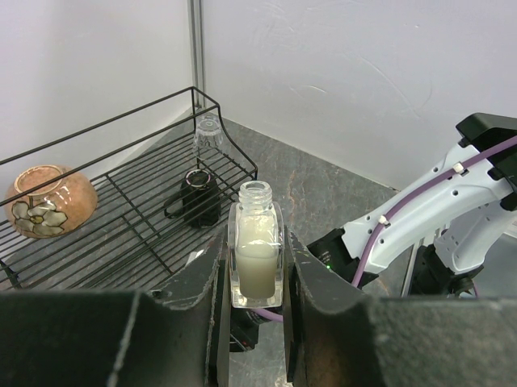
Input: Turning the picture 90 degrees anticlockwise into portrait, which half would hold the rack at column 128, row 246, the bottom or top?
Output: bottom
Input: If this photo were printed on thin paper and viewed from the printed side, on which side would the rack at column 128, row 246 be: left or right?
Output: left
